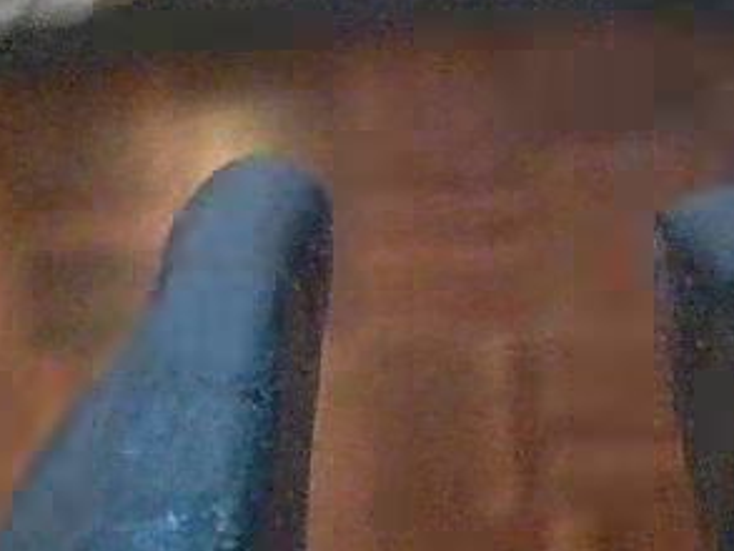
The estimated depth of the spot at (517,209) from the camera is 675 mm.
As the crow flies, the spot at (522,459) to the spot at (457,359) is 80 mm.
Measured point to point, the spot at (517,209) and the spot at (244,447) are 624 mm apart.
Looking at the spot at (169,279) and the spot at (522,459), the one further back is the spot at (522,459).
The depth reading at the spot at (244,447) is 63 mm.
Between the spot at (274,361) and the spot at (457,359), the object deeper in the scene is the spot at (457,359).
